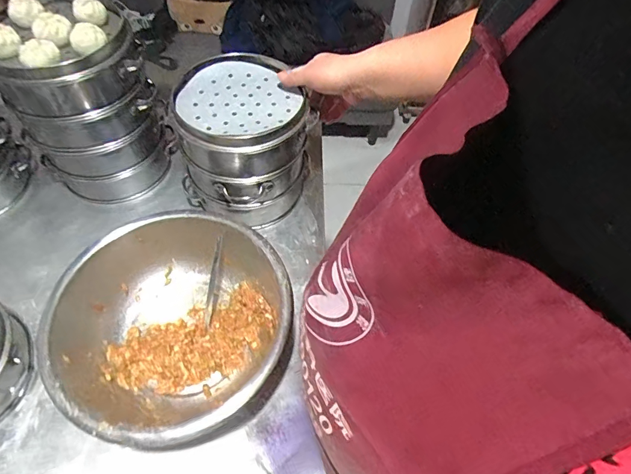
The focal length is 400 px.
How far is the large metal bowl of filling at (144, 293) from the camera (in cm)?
53.7
